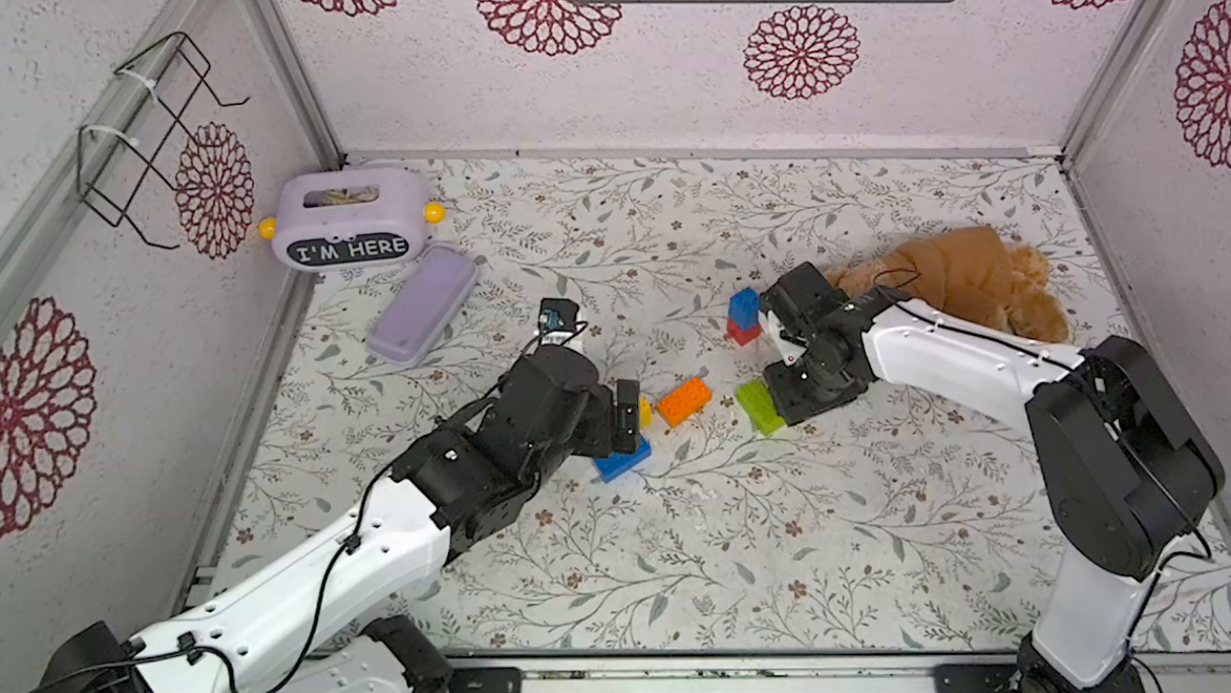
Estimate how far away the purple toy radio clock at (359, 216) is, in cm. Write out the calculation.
Opposite edges: (273, 216), (445, 216)
Actual size: about 23.0 cm
Size in the image = 445 - 273 = 172 px
Focal length: about 780 px
Depth = focal length * actual size / size in the image = 780 * 23.0 / 172 = 104.3 cm
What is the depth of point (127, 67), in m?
0.80
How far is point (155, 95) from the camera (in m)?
0.80
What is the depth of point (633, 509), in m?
0.89
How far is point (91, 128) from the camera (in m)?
0.74
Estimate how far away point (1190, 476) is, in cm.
50.5
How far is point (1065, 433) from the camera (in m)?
0.49
